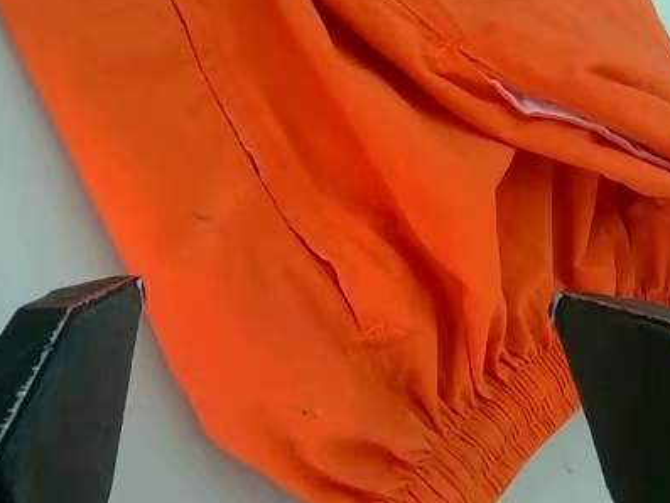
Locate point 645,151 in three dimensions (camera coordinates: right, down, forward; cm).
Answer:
(8.8, -2.8, 19.3)

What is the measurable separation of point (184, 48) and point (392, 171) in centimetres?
6.3

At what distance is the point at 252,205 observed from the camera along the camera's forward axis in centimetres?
16.6

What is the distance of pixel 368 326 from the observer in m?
0.16

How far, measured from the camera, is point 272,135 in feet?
0.57

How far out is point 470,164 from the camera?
6.89 inches

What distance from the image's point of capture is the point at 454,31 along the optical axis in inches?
7.15

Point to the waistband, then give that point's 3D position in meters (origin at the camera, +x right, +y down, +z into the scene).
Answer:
[500,438], at (0.042, 0.048, 0.171)

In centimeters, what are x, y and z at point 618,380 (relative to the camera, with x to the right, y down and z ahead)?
(3.6, 1.6, 8.5)

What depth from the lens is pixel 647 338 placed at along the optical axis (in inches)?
3.09

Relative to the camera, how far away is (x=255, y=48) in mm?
179

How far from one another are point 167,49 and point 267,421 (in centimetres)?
9.7

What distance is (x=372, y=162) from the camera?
17.3 centimetres

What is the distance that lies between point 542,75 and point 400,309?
80mm

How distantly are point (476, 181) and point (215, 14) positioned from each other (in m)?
0.08
